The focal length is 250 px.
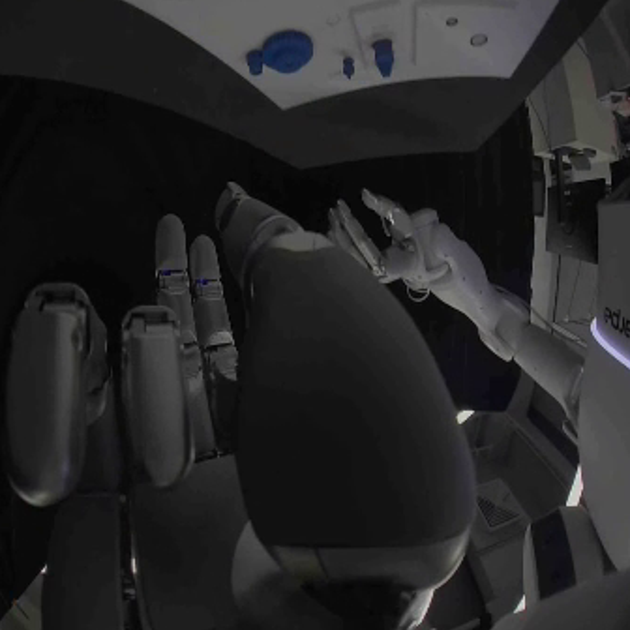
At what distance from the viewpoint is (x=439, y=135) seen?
1.811 feet

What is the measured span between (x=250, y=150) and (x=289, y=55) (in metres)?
0.349

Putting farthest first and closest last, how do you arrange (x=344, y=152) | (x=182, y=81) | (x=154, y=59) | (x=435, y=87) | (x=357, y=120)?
1. (x=344, y=152)
2. (x=357, y=120)
3. (x=435, y=87)
4. (x=182, y=81)
5. (x=154, y=59)

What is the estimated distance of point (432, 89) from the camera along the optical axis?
1.110ft

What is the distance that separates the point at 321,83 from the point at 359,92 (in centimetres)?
7.6

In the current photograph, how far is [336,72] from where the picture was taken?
29.3 centimetres

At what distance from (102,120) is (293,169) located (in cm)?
63.2

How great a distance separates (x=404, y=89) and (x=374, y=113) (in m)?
0.103

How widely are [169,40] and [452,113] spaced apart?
0.510 m

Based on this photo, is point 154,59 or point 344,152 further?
point 344,152

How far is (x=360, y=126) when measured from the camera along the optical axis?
0.505 meters

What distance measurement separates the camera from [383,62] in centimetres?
25.5

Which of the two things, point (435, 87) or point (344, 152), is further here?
point (344, 152)

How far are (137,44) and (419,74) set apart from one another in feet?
1.212

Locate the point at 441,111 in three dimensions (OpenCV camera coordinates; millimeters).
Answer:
(269, -314, 418)

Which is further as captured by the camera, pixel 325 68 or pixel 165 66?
pixel 325 68

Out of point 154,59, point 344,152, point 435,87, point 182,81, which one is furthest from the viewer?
point 344,152

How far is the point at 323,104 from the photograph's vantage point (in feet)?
1.290

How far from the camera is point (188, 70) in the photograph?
9.14 inches

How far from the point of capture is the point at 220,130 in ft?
1.425

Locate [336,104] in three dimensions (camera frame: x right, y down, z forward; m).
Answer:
(0.052, -0.300, 0.395)

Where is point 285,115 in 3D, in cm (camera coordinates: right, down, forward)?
(-4.3, -30.6, 42.2)

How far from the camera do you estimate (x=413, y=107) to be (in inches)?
16.22
